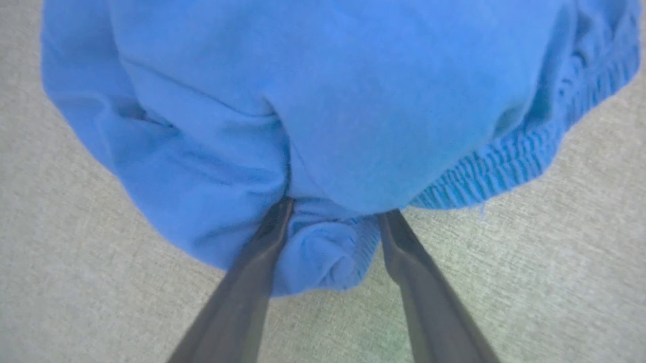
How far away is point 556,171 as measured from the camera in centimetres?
9.6

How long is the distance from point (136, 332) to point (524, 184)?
174mm

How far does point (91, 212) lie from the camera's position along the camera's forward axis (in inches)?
4.47

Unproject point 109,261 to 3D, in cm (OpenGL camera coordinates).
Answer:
(-9.6, -3.6, -11.2)

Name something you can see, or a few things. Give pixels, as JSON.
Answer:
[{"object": "ribbed elastic waistband", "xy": [510, 166]}]

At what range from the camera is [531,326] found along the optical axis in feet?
0.305

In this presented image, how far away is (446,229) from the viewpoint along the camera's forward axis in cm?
9.8

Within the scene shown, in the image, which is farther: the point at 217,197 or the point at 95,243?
the point at 95,243

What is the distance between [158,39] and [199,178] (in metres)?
0.039

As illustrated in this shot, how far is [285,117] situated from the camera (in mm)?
68

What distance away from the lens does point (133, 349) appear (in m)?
0.111

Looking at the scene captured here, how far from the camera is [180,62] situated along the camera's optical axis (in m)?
0.065

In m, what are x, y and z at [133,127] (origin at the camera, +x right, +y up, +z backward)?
(-0.060, 0.017, -0.079)

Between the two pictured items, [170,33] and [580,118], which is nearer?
[170,33]

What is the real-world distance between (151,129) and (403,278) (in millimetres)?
91

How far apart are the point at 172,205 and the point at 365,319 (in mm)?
81

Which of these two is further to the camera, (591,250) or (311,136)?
(591,250)

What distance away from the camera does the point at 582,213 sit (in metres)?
0.094
